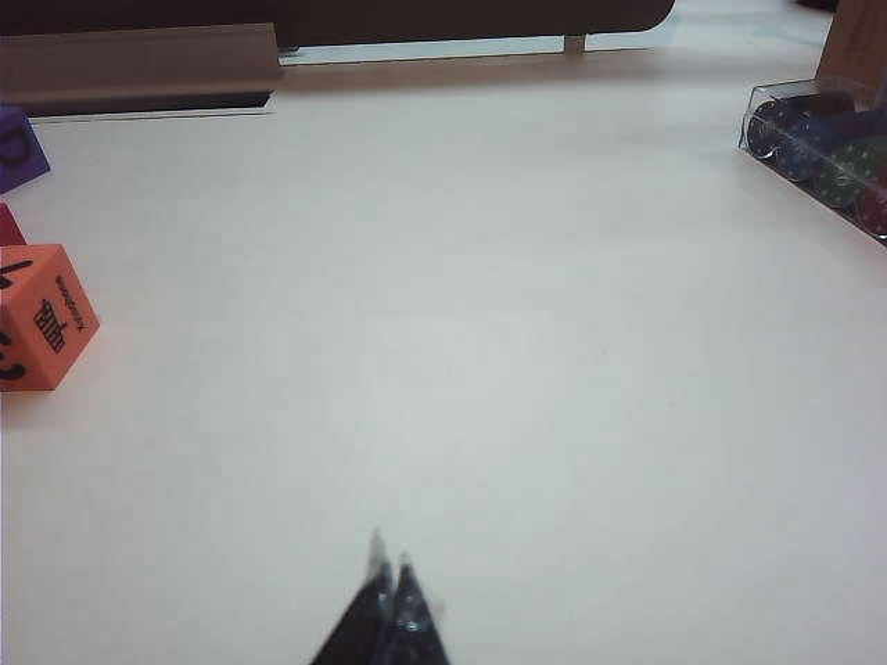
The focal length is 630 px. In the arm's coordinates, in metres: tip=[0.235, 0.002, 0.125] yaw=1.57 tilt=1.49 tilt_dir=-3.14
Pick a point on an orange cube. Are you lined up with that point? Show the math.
Orange cube: pixel (43, 316)
Where the gripper would land if lowered vertically: below the picture
Offset right in the picture ≈ -0.189 m
Offset up in the picture ≈ 0.183 m
Picture right, in the arm's axes = (cos(yaw), sin(yaw)) = (cos(1.57), sin(1.57)) = (0.001, 1.000)
Picture up, in the arm's axes = (-sin(yaw), cos(yaw)) = (-1.000, 0.001)
Move = offset right × picture right + offset up × picture up = -0.189 × (0.001, 1.000) + 0.183 × (-1.000, 0.001) = (-0.183, -0.189) m
Goal = tip + move = (0.235, 0.002) + (-0.183, -0.189) = (0.052, -0.187) m
Length of the move = √((-0.183)² + (-0.189)²) = 0.263 m
Lined up (within 0.02 m)? 0.263 ≥ 0.02, so no
